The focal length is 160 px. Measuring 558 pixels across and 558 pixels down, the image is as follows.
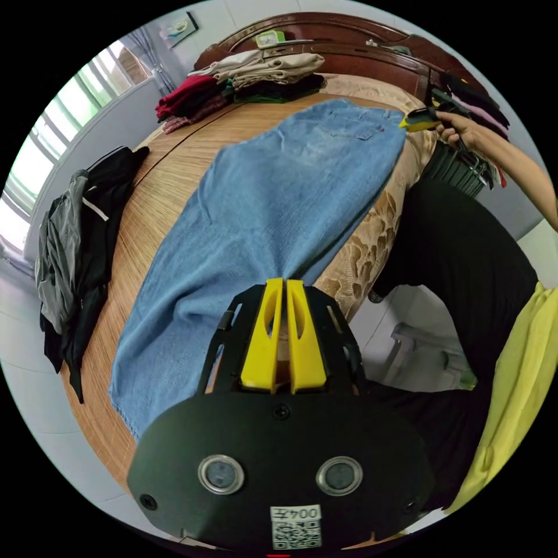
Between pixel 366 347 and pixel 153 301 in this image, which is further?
pixel 366 347

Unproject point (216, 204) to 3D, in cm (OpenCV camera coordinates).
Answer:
(-17.4, -21.7, 39.6)

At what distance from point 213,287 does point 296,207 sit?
0.829 ft

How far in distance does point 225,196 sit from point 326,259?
32.1 cm

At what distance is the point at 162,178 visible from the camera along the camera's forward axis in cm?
57.2

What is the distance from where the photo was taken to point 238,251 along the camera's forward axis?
0.345 metres

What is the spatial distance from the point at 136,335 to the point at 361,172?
0.732 metres

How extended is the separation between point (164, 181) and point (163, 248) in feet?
1.531

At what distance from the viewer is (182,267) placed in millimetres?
362

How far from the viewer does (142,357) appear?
324mm

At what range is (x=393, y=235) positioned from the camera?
390mm

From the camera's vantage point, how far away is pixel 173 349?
315 mm

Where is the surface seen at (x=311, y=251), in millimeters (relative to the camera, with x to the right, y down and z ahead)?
(60, -64, 309)

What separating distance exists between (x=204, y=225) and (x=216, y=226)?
3.9cm

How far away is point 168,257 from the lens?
1.236ft

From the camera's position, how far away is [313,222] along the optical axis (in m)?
0.327

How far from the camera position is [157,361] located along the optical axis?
1.026ft

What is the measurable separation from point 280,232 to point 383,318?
1.084m

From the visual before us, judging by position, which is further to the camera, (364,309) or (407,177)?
(364,309)

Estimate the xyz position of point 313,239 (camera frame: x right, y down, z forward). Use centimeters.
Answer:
(6.6, -9.0, 31.6)

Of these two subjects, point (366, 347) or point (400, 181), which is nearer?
point (400, 181)
